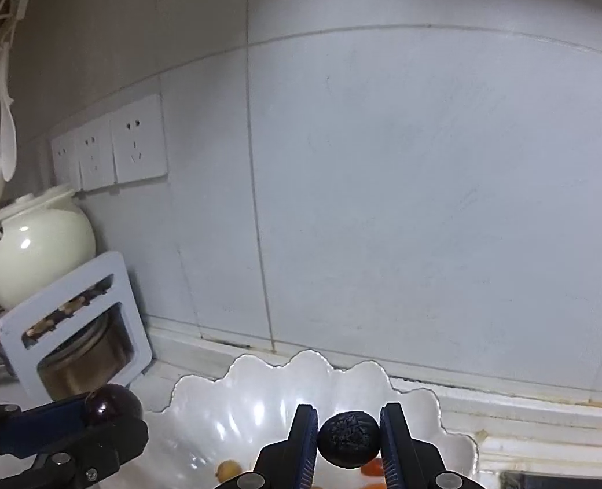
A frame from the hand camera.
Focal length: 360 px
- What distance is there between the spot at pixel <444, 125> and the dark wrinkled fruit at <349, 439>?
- 22.4 centimetres
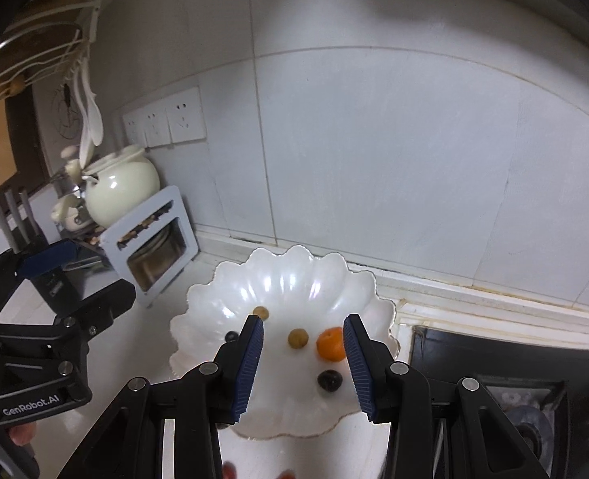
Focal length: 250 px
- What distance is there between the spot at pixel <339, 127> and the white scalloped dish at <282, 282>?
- 24.3 centimetres
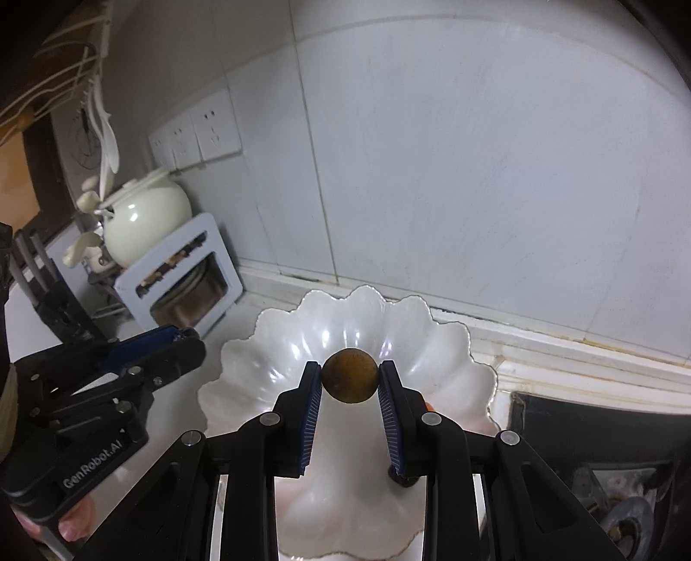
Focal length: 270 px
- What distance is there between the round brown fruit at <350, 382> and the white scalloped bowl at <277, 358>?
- 21.1 centimetres
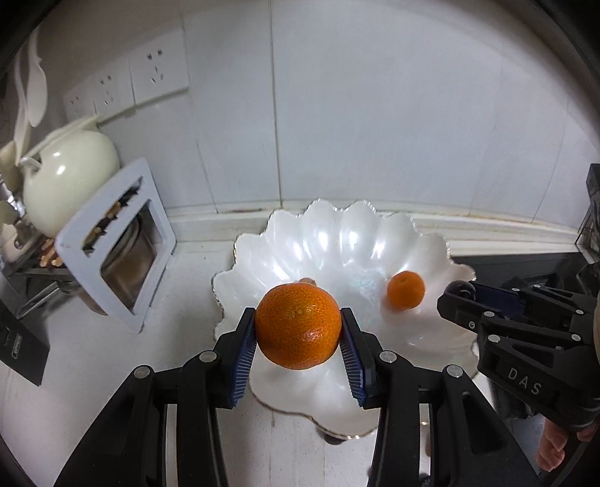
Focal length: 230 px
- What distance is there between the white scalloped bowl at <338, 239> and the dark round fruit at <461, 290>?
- 19.4 centimetres
